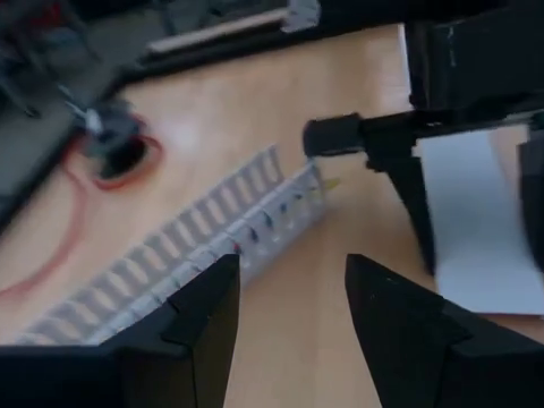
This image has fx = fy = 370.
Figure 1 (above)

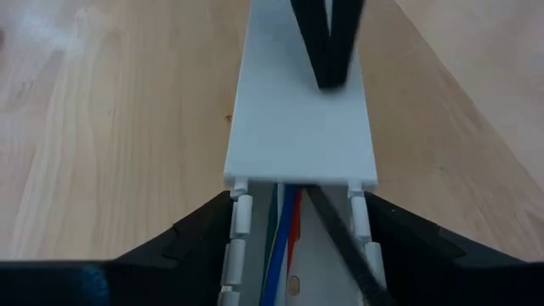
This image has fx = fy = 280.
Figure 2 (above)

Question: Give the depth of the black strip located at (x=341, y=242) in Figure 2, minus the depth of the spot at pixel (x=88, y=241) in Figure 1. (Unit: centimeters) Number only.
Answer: -24.5

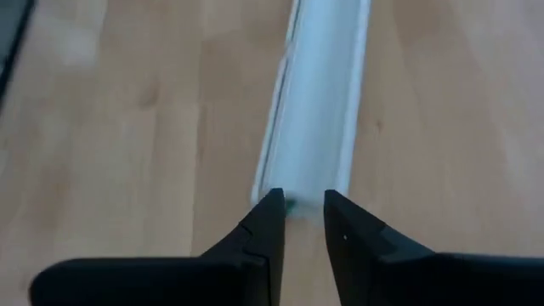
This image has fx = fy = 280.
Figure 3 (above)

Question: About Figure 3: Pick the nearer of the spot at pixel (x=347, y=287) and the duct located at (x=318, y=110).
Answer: spot at pixel (x=347, y=287)

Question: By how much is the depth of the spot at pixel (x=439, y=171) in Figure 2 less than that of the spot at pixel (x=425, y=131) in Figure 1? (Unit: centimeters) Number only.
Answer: 5.5

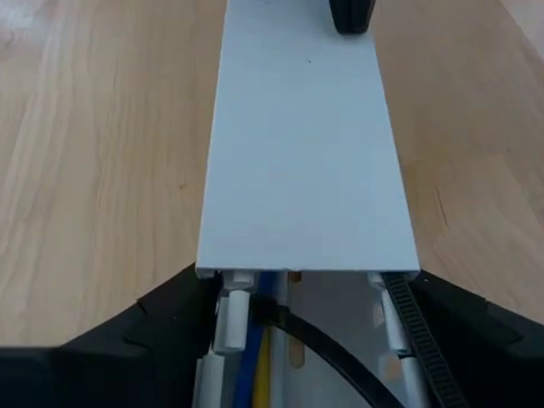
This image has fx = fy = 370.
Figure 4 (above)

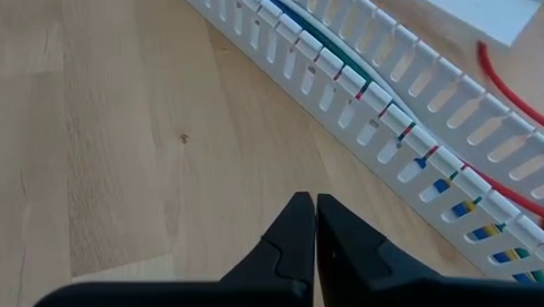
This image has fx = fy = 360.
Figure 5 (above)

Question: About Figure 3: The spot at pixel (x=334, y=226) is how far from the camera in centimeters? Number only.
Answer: 8.4

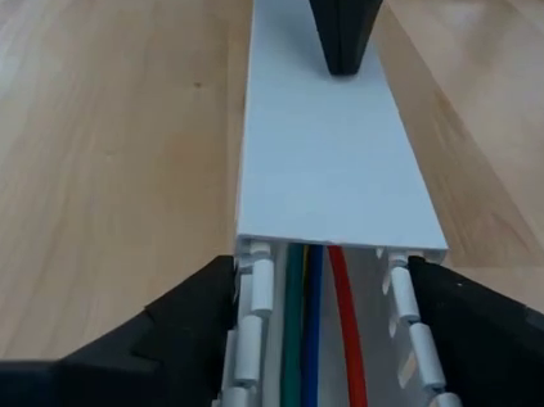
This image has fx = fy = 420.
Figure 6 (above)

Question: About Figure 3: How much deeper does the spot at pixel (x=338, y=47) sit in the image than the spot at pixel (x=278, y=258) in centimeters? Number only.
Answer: 13.7

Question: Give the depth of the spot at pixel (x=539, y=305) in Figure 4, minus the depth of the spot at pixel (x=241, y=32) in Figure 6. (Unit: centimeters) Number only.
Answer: -14.9

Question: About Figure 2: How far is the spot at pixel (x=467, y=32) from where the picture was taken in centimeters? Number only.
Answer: 19.4

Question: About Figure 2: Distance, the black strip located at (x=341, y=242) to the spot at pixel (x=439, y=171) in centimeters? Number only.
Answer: 8.5

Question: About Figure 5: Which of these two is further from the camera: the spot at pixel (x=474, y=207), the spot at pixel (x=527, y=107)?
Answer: spot at pixel (x=527, y=107)

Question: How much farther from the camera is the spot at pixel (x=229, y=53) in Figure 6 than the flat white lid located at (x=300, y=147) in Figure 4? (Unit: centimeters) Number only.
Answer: 15.2

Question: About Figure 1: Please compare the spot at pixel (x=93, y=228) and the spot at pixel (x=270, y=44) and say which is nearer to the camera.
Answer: spot at pixel (x=93, y=228)

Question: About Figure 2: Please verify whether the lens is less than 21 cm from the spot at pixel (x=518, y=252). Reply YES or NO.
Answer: YES.

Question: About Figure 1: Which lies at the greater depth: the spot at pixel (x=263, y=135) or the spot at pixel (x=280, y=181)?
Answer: spot at pixel (x=263, y=135)

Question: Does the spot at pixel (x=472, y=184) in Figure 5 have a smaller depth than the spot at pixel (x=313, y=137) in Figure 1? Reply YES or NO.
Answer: YES.

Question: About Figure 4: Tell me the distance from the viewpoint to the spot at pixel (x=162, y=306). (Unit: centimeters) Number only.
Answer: 7.2

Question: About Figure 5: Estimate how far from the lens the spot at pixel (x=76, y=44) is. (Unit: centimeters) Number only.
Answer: 22.2

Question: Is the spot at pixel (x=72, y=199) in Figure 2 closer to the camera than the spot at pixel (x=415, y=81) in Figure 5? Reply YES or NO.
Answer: YES.

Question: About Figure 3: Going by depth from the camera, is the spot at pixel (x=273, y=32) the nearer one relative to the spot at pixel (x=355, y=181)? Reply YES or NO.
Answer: NO.

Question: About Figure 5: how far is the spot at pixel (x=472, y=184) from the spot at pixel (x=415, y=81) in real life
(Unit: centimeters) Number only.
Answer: 8.1

